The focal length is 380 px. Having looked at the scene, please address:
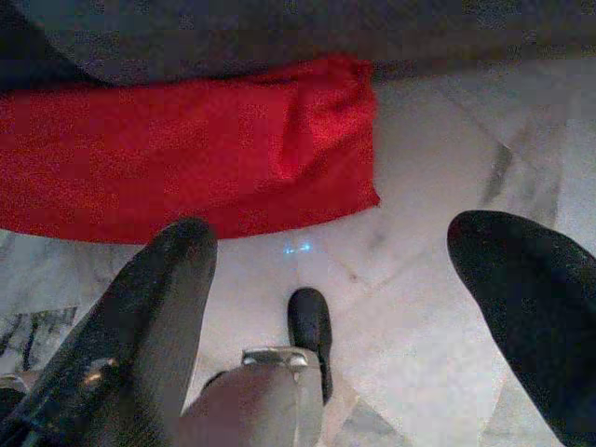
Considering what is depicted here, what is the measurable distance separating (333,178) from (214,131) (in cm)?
15.3

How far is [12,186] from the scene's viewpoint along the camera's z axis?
0.416 meters

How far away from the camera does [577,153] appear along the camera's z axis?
61.4 centimetres

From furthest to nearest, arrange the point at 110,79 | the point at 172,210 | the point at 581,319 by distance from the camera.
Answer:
the point at 172,210 → the point at 110,79 → the point at 581,319

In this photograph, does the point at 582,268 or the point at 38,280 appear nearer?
the point at 582,268

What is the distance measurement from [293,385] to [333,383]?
1.113 feet

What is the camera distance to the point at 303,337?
1.957 feet

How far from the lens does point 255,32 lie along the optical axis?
30.3 cm

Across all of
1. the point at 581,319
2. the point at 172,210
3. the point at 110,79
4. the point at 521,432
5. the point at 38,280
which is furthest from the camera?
the point at 38,280

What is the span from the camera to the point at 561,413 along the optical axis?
0.221ft

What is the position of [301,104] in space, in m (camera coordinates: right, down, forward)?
(0.003, -0.103, 0.340)

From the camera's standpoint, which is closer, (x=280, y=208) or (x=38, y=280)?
(x=280, y=208)

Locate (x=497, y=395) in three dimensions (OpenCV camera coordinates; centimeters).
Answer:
(31.3, 27.7, 58.7)

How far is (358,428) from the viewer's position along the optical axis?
614 millimetres

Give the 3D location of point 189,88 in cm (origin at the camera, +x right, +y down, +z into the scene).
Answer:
(-10.2, -12.1, 35.0)

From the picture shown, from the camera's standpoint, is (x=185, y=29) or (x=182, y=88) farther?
(x=182, y=88)

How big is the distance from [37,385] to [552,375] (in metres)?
0.085

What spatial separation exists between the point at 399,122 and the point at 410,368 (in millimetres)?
403

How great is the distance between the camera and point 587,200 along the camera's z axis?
2.005 ft

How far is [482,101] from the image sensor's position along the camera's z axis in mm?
627

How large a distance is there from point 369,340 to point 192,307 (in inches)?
22.87

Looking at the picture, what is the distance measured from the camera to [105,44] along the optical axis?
0.990 ft

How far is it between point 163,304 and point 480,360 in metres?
0.645
